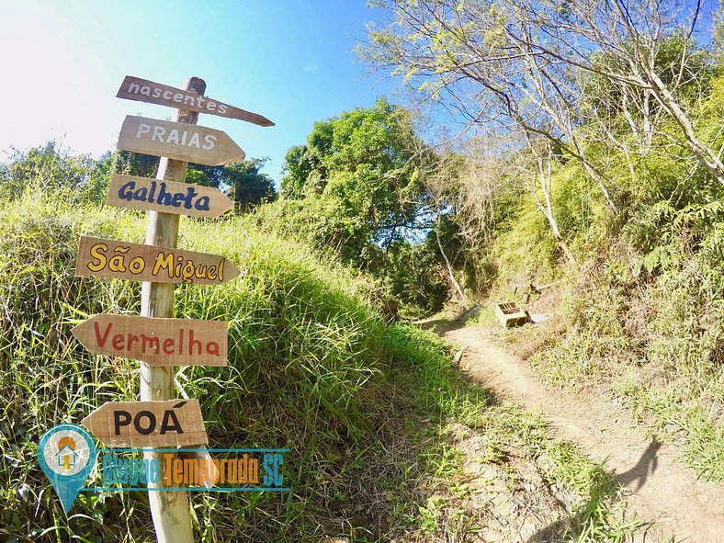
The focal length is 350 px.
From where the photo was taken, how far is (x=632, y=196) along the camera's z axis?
3.99 m

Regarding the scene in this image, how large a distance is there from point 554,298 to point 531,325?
0.76 metres

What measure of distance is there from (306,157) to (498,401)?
10.2 metres

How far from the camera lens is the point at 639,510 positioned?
222cm

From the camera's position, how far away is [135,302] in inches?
85.7

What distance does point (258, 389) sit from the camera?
2.36 metres

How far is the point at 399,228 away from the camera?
10914 mm

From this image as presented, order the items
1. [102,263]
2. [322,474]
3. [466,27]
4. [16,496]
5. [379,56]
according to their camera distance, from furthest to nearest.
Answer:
1. [379,56]
2. [466,27]
3. [322,474]
4. [16,496]
5. [102,263]

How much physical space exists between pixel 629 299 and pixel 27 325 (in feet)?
17.4

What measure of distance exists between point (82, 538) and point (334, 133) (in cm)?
1114

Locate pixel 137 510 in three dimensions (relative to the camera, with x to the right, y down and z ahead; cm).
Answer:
(-113, 120, 174)

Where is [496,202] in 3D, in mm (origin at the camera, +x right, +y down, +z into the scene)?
(3391, -1736, 8719)

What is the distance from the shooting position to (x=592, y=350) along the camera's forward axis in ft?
13.3

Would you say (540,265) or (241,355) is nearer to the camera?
(241,355)

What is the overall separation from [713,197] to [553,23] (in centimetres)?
233

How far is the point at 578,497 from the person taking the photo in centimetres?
226

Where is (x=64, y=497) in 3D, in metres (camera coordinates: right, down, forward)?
(-1.38, 1.05, 1.61)

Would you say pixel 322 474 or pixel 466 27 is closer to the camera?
pixel 322 474

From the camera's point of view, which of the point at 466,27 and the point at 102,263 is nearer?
the point at 102,263

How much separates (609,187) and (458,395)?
311 centimetres

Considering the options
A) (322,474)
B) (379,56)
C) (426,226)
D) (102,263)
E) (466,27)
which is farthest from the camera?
(426,226)

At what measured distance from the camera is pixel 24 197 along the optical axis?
252 cm

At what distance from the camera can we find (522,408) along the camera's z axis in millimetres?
3459
